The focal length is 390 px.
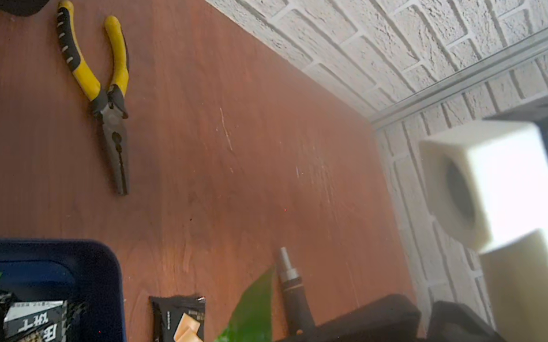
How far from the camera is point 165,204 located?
14.01 inches

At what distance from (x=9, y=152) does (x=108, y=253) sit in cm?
10.4

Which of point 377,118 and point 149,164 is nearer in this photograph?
point 149,164

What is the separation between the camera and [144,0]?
0.43 metres

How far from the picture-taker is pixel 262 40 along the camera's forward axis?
0.63m

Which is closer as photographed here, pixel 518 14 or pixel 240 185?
pixel 240 185

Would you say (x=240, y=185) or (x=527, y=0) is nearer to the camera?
(x=240, y=185)

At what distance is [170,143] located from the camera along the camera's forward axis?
383 millimetres

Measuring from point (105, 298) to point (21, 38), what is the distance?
202mm

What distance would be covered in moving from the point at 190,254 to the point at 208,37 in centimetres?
27.6

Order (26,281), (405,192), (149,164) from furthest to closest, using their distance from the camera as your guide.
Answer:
(405,192), (149,164), (26,281)

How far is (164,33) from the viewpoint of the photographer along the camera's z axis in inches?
17.20

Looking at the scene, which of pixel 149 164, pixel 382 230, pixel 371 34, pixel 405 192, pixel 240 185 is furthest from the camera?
pixel 405 192

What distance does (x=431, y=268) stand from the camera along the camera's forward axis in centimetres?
79.2

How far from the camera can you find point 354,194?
0.70m

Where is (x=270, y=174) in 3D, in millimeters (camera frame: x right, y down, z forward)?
(-4, 4, 505)

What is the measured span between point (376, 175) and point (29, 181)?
661 mm

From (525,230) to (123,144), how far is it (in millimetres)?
300

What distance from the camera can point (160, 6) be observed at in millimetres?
448

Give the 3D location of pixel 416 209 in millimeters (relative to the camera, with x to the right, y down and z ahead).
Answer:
(303, 75, 830)

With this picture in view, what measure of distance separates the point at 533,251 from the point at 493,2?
0.70 metres

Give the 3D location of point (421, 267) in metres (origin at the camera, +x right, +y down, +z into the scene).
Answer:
(0.303, 0.184, 0.803)

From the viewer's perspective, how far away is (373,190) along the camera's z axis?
0.77 meters
